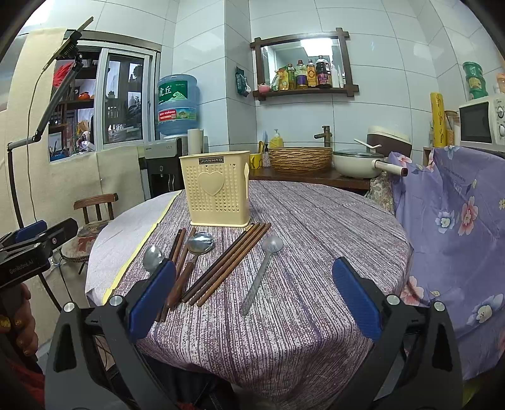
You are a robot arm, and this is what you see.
Q: How wide does the cream perforated utensil holder @ (216, 178) measure? Round it.
A: Best guess: 13 centimeters.
Q: Find which of the dull grey round-bowled metal spoon @ (153, 256) and the cream perforated utensil holder @ (216, 178) lies farther from the camera.
A: It's the cream perforated utensil holder.
Q: How far off is the dull grey round-bowled metal spoon @ (153, 256) from the cream perforated utensil holder @ (216, 178)? Round it.
A: About 19 centimeters apart.
